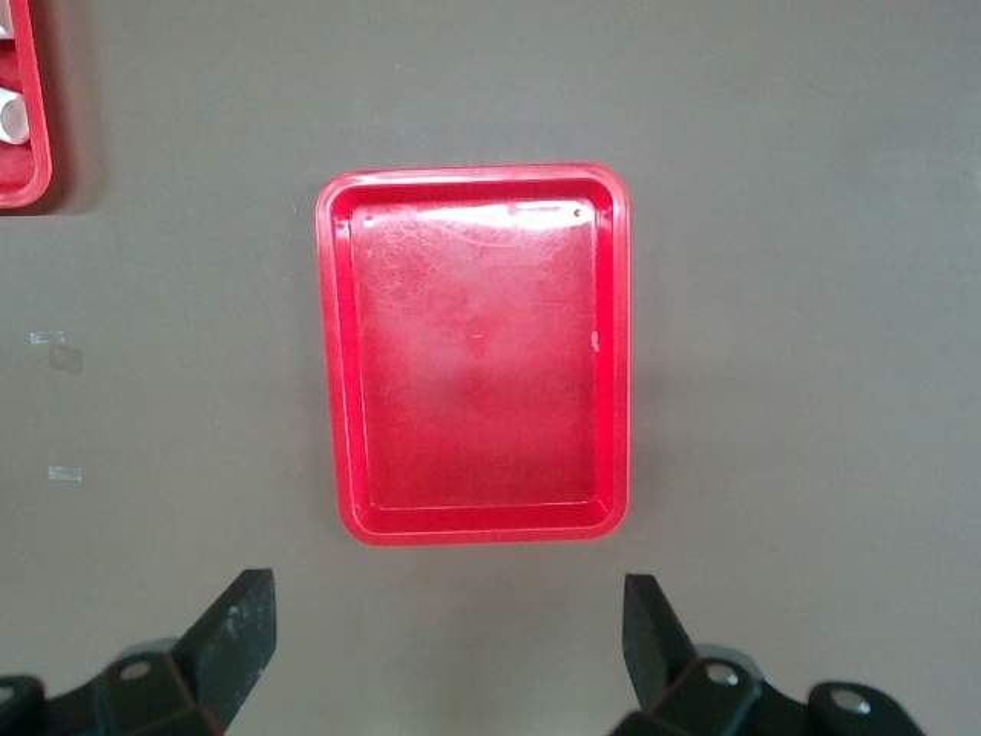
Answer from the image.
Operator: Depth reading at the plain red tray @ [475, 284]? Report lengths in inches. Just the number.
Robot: 21.1
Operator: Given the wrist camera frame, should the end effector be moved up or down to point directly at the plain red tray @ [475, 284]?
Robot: up
